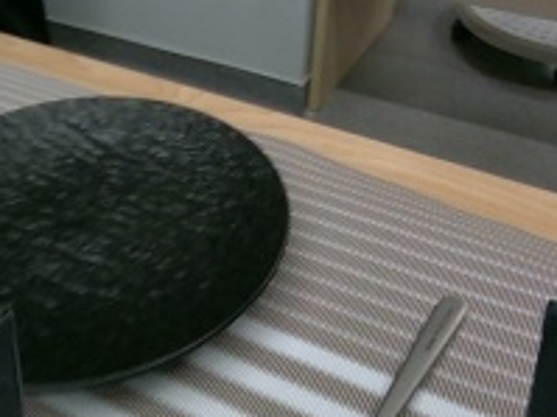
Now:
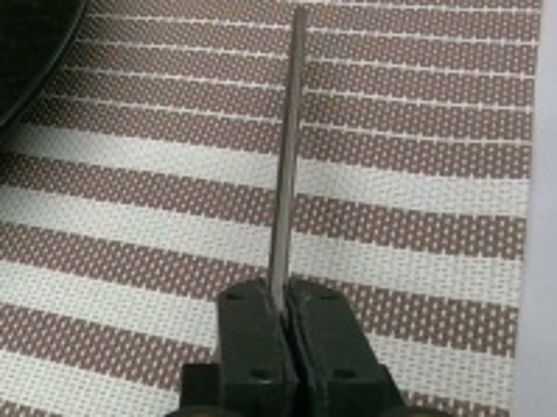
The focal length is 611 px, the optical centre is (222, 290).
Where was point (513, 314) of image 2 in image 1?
out of view
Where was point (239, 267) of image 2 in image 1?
out of view
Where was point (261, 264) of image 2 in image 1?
out of view
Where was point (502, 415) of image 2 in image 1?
out of view
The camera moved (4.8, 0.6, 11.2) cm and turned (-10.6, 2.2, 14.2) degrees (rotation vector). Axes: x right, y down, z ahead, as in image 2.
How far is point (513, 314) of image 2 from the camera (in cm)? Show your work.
In image 1: out of view, so can't triangulate
Estimated depth ~ 12.7 cm
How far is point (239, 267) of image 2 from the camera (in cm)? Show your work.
In image 1: out of view, so can't triangulate
Estimated depth ~ 14.3 cm
